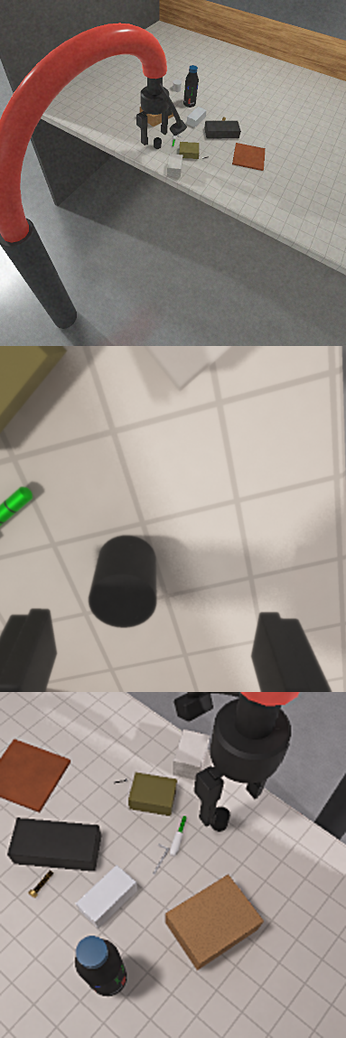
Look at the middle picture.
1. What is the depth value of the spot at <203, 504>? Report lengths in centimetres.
15.4
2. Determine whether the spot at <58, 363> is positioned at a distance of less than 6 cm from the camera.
nope
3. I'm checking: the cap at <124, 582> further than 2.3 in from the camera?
yep
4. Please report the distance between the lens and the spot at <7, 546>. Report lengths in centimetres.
15.8
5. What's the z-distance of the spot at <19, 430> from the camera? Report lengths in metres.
0.136
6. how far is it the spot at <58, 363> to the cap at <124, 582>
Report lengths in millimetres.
81
